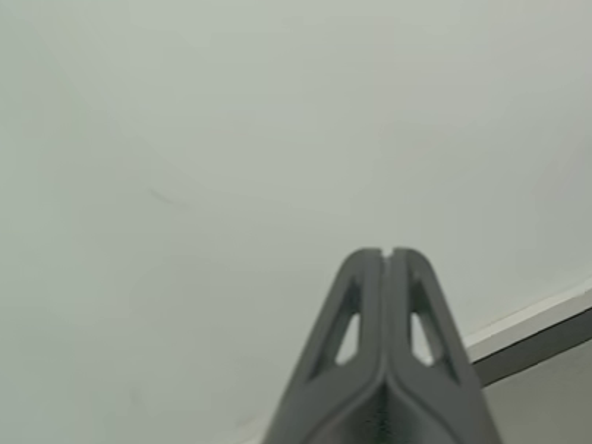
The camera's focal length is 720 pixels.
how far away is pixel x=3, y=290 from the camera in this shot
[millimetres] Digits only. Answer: 758
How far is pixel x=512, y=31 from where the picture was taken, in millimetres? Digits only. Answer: 551
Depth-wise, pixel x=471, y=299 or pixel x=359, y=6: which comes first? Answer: pixel x=359, y=6
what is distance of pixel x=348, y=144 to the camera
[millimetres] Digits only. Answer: 624
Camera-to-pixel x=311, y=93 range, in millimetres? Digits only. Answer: 601
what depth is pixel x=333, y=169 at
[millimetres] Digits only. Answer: 639
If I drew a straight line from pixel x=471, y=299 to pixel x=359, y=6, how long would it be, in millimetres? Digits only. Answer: 311
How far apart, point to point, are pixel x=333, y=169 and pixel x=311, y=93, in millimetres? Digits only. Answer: 74
